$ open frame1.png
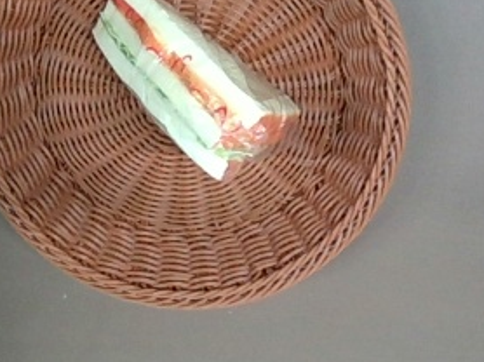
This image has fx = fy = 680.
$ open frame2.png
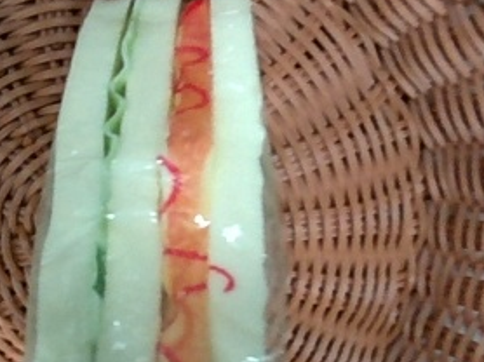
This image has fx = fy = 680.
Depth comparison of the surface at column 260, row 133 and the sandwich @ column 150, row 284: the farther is the surface at column 260, row 133.
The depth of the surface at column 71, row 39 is 213 mm.
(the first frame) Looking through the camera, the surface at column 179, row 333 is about 562 mm away.
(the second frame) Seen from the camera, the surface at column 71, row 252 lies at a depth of 146 mm.
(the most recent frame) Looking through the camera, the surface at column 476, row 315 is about 218 mm away.
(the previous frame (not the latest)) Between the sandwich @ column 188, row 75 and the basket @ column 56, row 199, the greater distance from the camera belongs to the basket.
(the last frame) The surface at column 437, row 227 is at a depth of 230 mm.
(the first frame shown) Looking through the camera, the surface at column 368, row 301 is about 552 mm away.
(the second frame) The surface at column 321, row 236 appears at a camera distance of 224 mm.
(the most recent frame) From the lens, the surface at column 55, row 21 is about 211 mm away.
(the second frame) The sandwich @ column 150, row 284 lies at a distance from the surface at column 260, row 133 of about 47 mm.
